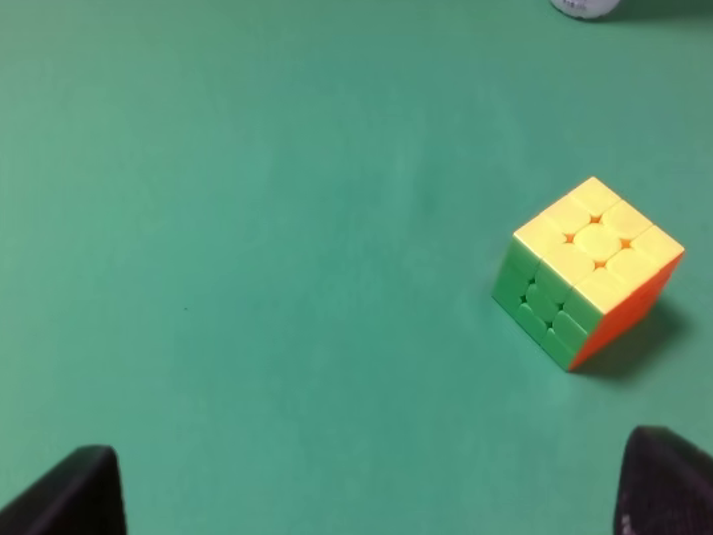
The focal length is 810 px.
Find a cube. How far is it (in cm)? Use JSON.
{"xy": [590, 264], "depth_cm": 32.6}
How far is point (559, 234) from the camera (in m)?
0.333
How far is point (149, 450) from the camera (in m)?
0.334
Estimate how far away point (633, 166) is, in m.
0.423
